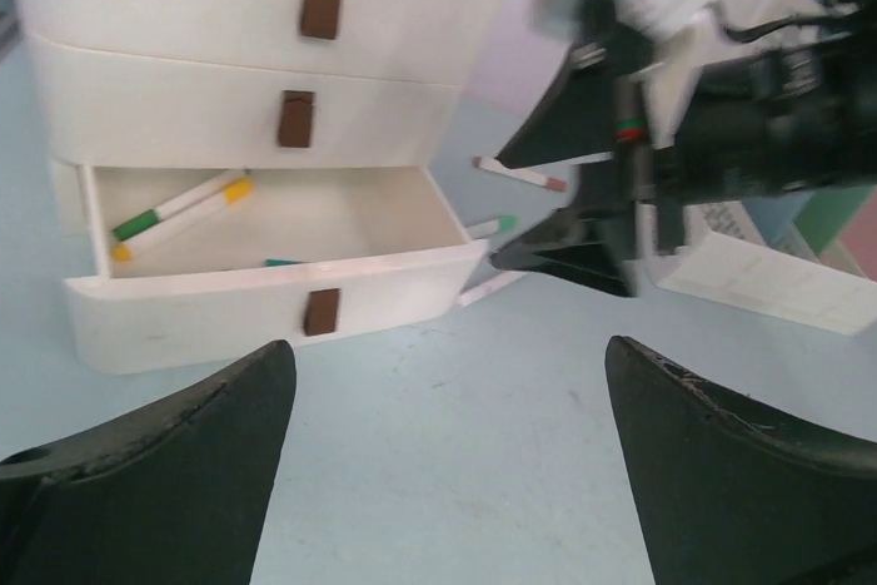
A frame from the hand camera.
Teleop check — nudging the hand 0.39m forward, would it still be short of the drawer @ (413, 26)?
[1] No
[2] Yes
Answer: 1
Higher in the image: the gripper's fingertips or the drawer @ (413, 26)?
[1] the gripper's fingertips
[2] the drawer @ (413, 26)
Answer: 2
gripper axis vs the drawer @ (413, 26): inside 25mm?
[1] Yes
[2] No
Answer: 2
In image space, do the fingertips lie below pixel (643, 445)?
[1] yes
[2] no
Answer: 2
